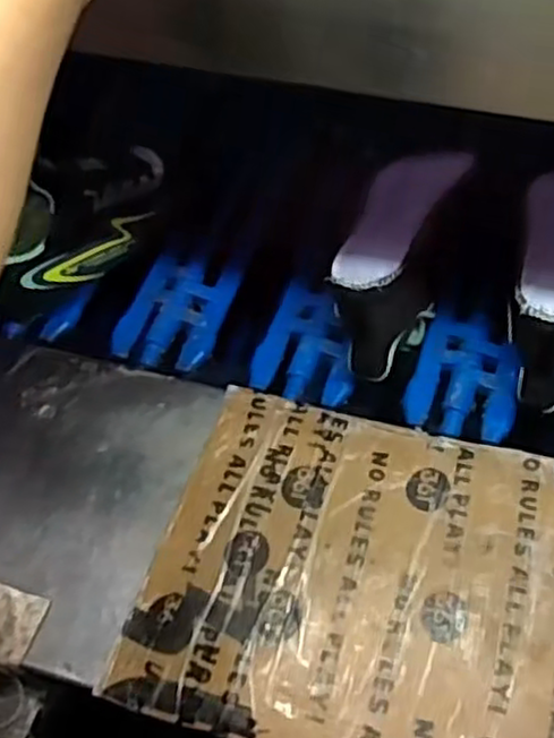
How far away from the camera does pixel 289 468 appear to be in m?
0.63

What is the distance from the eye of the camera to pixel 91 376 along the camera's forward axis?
701 mm

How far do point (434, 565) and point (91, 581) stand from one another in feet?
0.83

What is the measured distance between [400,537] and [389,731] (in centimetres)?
12.5

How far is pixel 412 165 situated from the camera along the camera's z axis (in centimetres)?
72.5

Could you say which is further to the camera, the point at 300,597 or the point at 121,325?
the point at 121,325

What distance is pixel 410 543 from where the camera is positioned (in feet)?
1.90

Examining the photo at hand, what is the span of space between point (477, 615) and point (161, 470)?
0.867 ft

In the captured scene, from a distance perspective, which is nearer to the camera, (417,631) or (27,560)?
(417,631)

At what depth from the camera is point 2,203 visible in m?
0.34

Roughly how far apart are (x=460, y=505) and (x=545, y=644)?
0.360 ft

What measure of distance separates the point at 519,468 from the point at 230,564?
22.6cm

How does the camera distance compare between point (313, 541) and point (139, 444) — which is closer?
point (313, 541)

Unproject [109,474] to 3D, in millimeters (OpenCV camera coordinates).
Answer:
(-129, 81, 658)

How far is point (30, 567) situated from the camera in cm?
64.1

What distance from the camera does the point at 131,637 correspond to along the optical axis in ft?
1.95

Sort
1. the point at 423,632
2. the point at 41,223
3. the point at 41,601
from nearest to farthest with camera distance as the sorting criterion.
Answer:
the point at 423,632
the point at 41,601
the point at 41,223

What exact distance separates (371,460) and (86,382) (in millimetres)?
254

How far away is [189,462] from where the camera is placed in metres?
0.65

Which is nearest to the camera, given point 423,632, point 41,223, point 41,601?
point 423,632

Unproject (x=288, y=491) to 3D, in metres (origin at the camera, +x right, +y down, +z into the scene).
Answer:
(0.011, 0.092, 0.618)

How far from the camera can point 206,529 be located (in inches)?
24.27

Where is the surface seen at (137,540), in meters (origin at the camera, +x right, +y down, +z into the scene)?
(-0.101, 0.126, 0.626)
